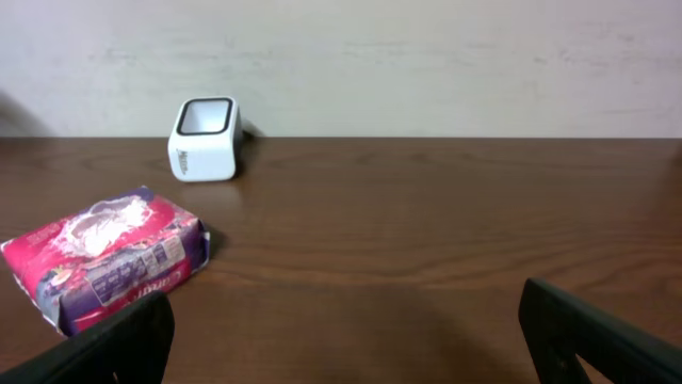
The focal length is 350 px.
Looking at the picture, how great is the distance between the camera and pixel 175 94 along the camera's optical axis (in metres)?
0.591

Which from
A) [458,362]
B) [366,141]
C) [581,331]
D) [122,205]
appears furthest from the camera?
[366,141]

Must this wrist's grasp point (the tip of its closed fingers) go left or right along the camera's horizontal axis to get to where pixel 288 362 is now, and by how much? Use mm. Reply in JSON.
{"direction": "left", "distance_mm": 37}

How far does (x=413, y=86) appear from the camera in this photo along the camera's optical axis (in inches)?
22.09

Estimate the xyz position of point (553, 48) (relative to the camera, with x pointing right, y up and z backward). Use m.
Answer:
(0.329, 0.217, -0.523)

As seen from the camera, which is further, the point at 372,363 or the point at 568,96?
the point at 568,96

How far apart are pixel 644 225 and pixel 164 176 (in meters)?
0.614

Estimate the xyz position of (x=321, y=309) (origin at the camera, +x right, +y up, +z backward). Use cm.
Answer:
(-1.4, -10.3, -29.7)

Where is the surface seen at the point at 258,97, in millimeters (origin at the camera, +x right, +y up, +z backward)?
(-134, 157, -583)

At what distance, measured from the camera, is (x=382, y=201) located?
0.438 metres

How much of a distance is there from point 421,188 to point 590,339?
1.310 ft

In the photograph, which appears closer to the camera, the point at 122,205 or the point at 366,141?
the point at 122,205

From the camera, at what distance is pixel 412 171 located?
503mm

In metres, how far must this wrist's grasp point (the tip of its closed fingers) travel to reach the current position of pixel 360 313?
0.211

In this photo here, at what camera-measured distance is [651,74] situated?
538 mm

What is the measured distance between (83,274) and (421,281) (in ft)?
0.915

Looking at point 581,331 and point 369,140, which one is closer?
point 581,331

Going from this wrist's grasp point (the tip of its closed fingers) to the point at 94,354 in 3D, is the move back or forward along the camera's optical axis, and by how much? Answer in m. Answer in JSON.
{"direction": "back", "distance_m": 0.029}

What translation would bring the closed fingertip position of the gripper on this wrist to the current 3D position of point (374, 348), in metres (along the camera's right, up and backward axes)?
(0.028, -0.087, -0.171)

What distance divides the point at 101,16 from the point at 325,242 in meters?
0.513

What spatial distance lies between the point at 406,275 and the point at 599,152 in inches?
17.35

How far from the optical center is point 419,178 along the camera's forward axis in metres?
0.484

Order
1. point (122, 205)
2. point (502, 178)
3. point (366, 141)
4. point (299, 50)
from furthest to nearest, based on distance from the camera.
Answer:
point (366, 141)
point (299, 50)
point (502, 178)
point (122, 205)

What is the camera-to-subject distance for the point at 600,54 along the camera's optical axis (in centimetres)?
52.6

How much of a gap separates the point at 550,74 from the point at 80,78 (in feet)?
2.561

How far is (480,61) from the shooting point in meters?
0.536

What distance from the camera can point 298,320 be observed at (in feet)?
0.945
